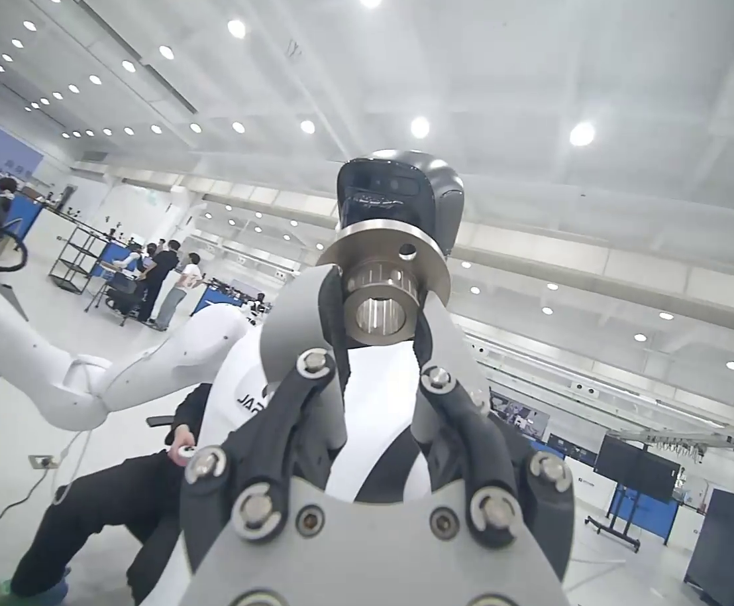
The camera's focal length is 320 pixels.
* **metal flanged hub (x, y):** x=381, y=278
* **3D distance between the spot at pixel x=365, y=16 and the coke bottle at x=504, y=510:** No coke bottle visible
